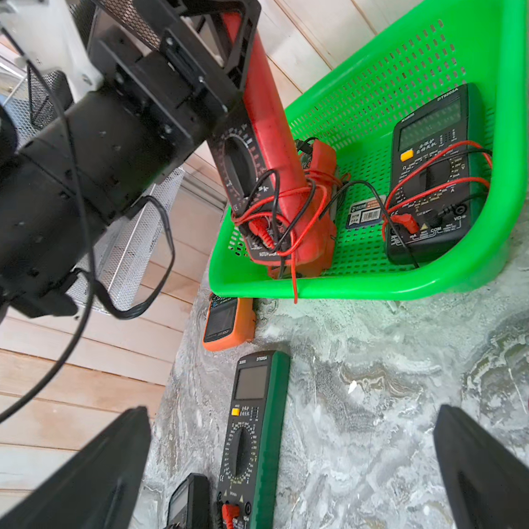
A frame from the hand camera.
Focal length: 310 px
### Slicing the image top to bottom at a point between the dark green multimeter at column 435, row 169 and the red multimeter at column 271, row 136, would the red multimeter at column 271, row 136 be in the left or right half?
Left

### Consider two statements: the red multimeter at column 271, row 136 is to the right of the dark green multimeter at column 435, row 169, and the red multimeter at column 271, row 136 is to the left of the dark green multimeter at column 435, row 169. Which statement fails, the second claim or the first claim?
The first claim

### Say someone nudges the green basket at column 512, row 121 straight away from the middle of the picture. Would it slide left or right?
Right

